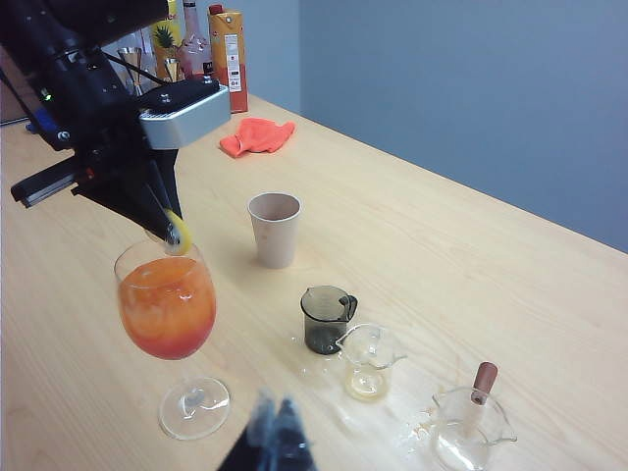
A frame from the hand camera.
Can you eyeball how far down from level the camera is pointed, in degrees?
roughly 36°
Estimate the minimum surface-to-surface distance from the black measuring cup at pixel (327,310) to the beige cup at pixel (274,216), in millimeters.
roughly 106 millimetres
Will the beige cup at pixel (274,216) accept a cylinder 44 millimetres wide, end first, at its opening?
yes
